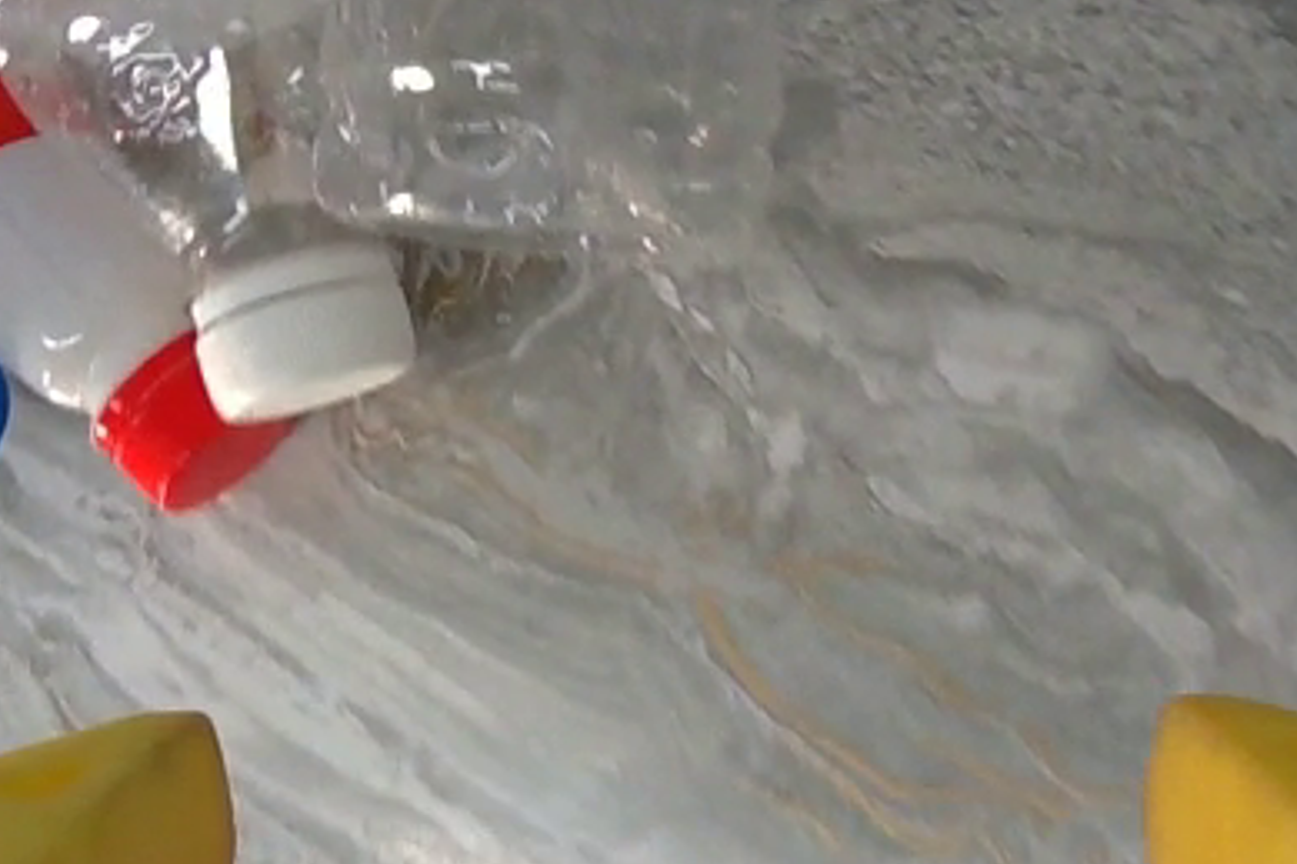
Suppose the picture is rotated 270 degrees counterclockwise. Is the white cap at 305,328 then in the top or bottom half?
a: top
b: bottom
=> a
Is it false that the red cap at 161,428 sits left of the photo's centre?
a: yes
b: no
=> b
